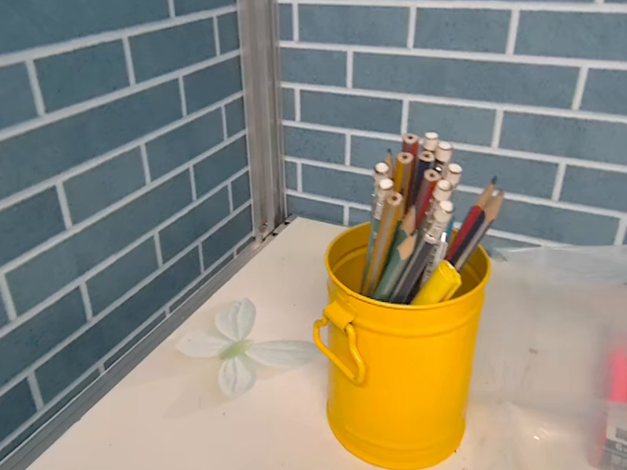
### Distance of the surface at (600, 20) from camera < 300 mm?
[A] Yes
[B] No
[B]

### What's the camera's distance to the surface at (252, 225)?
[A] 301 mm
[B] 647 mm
[B]

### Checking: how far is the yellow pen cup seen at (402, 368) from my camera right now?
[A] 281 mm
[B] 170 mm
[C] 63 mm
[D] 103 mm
[A]

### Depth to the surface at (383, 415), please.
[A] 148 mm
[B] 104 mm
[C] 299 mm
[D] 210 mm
[C]

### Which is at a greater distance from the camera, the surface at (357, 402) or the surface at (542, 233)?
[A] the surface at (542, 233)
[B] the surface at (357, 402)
[A]

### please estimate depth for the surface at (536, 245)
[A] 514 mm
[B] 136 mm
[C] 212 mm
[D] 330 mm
[A]

